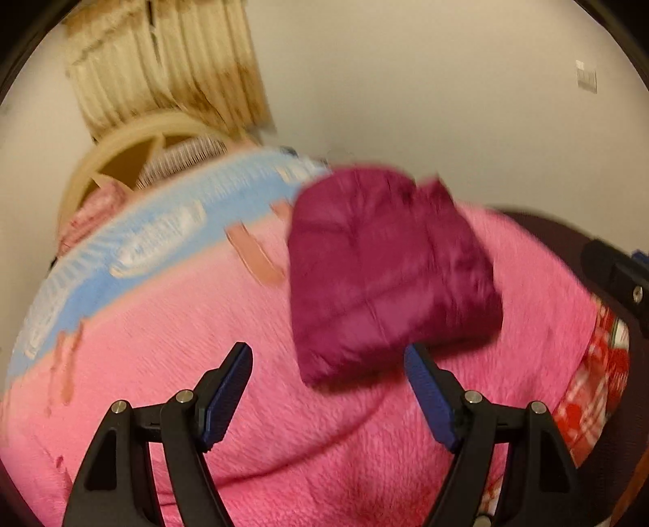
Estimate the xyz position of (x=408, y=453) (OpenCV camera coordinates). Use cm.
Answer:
(6.9, 14.6, 15.8)

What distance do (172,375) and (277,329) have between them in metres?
0.152

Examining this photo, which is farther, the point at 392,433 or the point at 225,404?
the point at 392,433

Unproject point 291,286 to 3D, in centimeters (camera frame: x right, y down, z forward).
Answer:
(-3.2, 0.9, 23.9)

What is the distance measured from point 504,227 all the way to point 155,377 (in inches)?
21.52

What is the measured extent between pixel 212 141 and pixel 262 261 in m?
1.458

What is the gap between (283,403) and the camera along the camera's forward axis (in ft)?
0.703

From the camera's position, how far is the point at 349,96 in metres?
1.318

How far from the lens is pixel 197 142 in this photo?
1270 mm

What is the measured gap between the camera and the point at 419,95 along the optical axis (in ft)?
3.005

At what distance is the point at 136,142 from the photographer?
3.775 feet

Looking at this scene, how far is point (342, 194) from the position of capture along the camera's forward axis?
30.1cm

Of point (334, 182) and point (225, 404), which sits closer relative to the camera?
point (225, 404)

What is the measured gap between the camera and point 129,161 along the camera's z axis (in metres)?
1.187

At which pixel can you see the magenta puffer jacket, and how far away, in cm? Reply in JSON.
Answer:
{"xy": [385, 276], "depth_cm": 19.0}

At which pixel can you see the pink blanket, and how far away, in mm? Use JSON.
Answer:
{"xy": [170, 357], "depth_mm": 271}

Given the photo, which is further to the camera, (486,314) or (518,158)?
(518,158)

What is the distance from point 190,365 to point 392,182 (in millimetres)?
345

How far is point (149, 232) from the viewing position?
0.609 meters
